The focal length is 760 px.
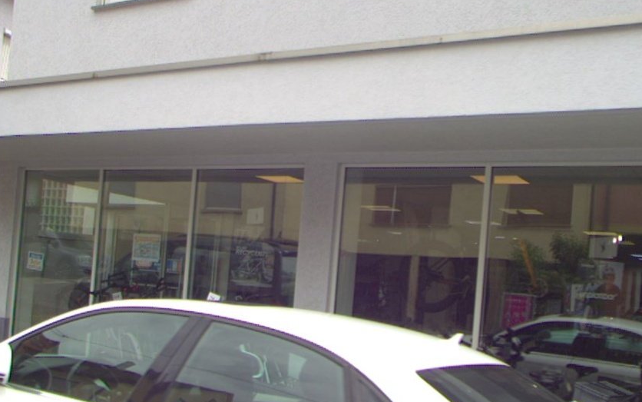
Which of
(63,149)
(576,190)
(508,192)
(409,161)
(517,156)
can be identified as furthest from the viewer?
(508,192)

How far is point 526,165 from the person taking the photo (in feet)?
21.2

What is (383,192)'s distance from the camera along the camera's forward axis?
11.1 meters

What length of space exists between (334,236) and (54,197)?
12.5 metres

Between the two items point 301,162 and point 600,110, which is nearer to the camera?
point 600,110

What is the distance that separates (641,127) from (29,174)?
750cm

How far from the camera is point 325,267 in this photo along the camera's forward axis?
723 centimetres

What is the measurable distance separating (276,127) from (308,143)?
0.88 meters

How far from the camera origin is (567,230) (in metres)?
14.3

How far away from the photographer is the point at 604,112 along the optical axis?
4705mm

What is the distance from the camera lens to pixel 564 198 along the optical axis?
10.1 meters

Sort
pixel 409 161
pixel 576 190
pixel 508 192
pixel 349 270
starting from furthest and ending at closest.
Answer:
pixel 508 192 → pixel 576 190 → pixel 349 270 → pixel 409 161

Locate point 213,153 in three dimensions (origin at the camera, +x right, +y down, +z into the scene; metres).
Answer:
(-1.11, -0.46, 7.79)

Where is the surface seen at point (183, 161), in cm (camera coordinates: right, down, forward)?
(-151, -41, 831)

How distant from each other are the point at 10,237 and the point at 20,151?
1382 millimetres

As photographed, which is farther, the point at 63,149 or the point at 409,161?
the point at 63,149

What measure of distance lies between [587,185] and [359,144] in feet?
11.5

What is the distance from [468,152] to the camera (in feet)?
21.6

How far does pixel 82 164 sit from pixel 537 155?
543 cm

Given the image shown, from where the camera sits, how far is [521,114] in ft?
16.4

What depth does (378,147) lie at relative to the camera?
6.67m

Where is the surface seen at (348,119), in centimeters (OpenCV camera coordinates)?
(20, -56, 565)

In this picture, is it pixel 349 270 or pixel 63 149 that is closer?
pixel 349 270
